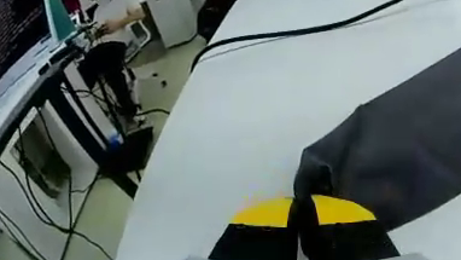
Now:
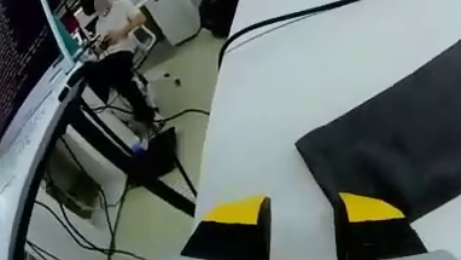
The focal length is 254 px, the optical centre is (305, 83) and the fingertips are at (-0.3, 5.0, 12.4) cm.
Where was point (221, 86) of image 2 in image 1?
[186, 92]
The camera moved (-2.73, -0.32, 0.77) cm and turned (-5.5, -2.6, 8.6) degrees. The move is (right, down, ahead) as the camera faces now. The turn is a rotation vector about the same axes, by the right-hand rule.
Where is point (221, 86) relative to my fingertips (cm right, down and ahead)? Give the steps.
In image 1: (186, 92)
Lens distortion: too large to triangulate
Depth by eye ≈ 28.0 cm
Right of the camera ≈ -9.6 cm
Down from the camera ≈ 0.4 cm
Offset = (right, down, depth) - fingertips = (-9.6, 0.4, 28.0) - (-0.3, 5.0, 12.4) = (-9.3, -4.6, 15.6) cm
Between the fingers? no
